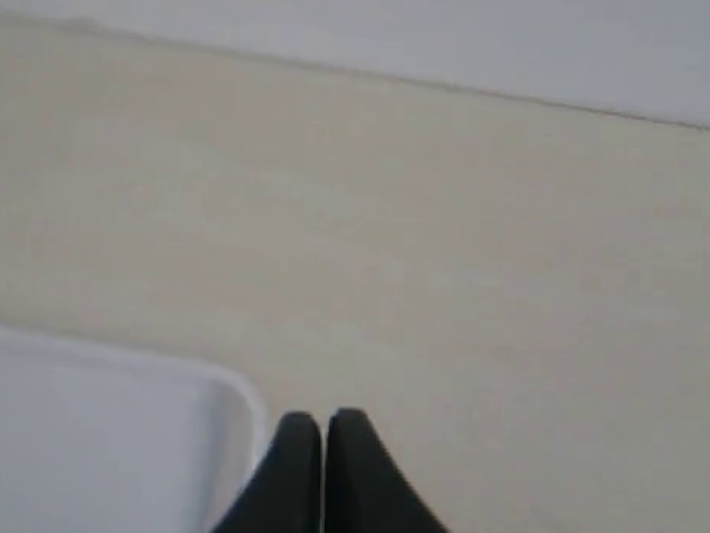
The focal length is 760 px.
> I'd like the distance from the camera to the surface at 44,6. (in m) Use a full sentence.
The z-distance from the camera to the surface at 44,6 is 0.440 meters.
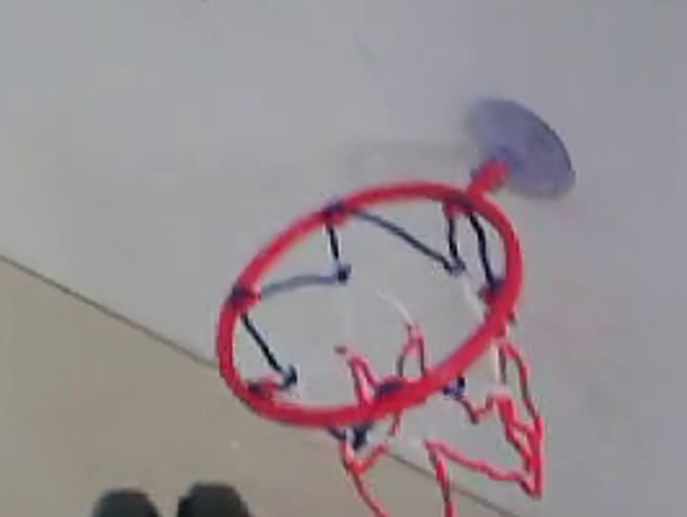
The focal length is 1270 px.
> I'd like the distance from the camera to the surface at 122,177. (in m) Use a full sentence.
The z-distance from the camera to the surface at 122,177 is 0.696 meters.
